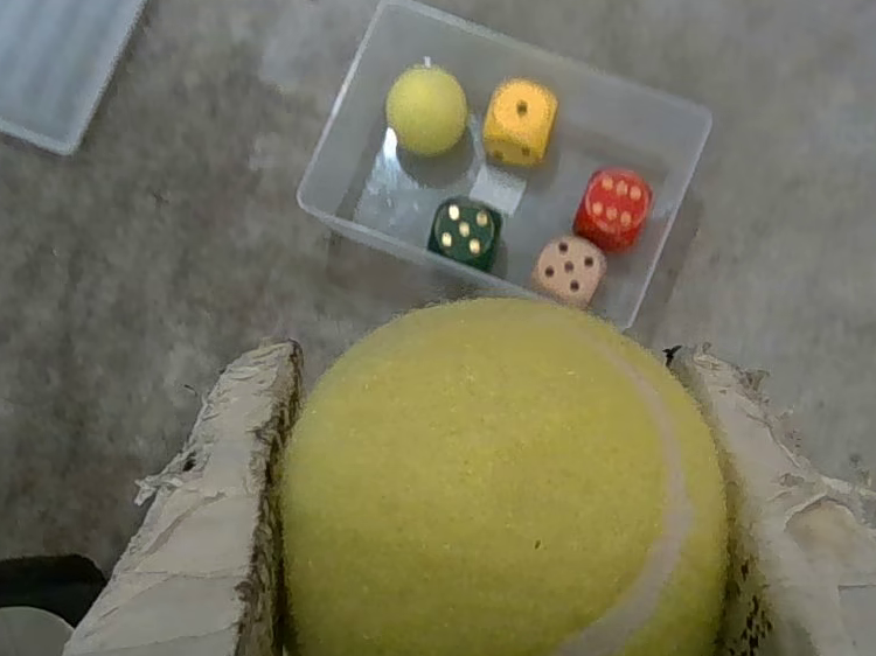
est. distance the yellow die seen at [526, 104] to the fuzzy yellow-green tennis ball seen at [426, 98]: 8 centimeters
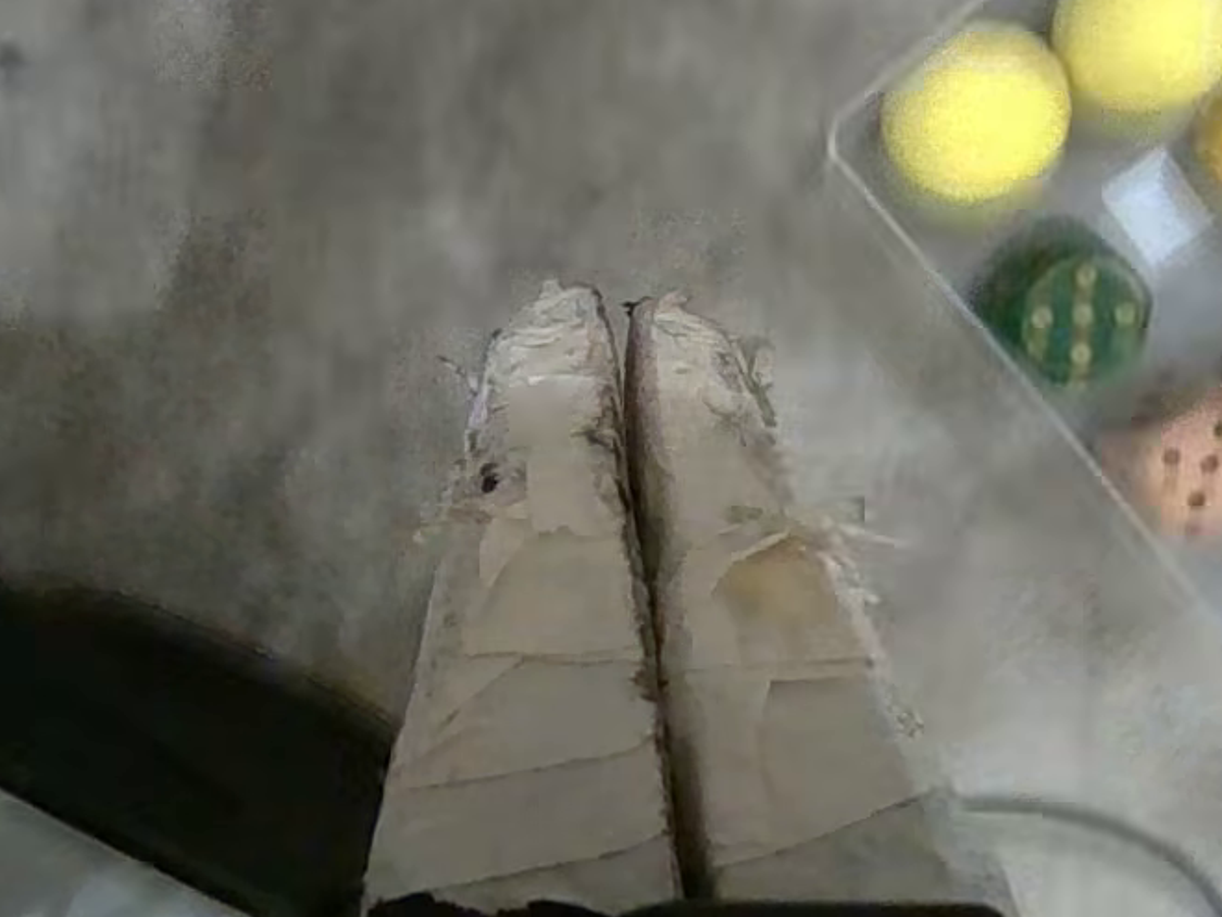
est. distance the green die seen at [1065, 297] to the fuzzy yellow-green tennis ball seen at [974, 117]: 8 centimeters
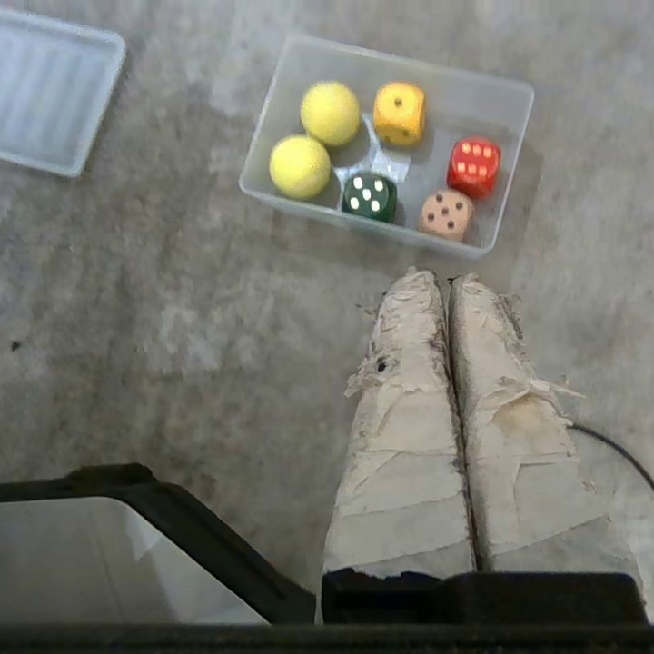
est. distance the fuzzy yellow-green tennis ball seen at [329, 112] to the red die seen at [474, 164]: 16 centimeters
